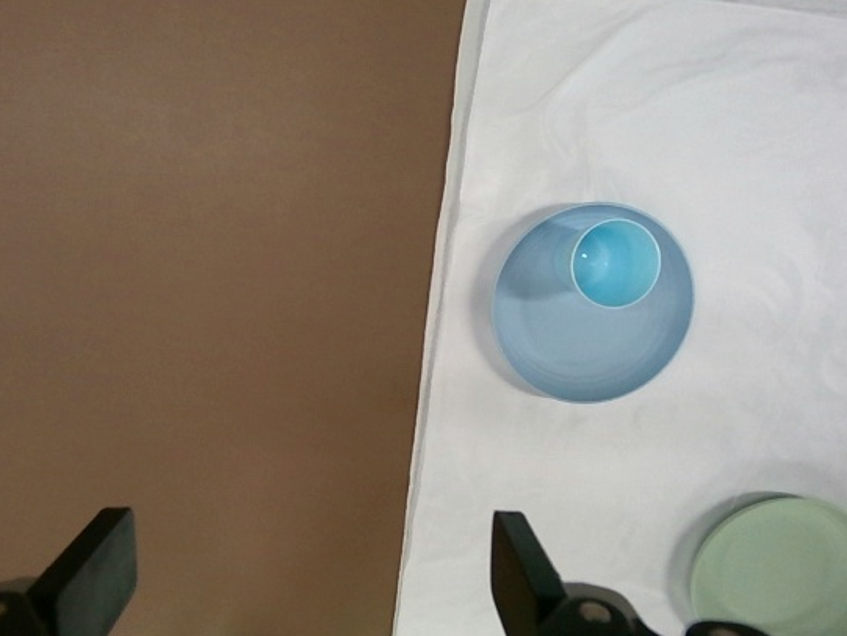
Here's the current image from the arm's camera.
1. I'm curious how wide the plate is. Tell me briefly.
Close to 19.9 centimeters.
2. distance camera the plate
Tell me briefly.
Somewhere near 61.3 centimeters.
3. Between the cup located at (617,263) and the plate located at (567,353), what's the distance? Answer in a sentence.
They're about 10.2 centimeters apart.
